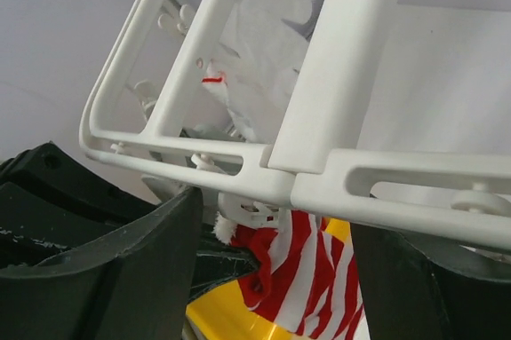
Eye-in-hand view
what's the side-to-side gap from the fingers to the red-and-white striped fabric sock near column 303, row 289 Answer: That's 1.4 centimetres to the right.
